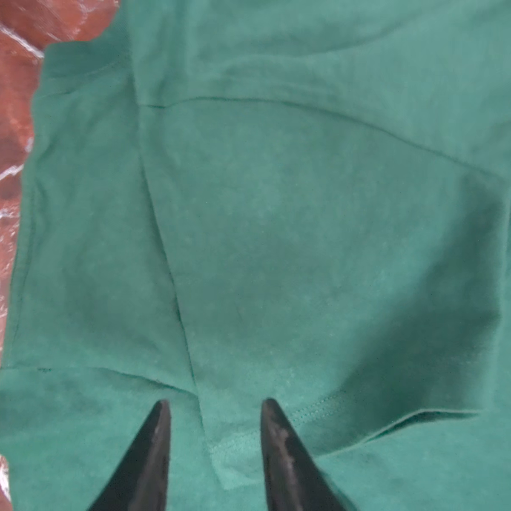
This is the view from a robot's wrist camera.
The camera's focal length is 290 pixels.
For the fingers to line up with the cloth at pixel column 300, row 178, the hand should shift 0.051 meters right.
The fingertips would draw level with the cloth at pixel column 300, row 178 after a forward move of 0.105 meters.
In the camera picture, the jaws need to travel toward the cloth at pixel column 300, row 178 by going up.
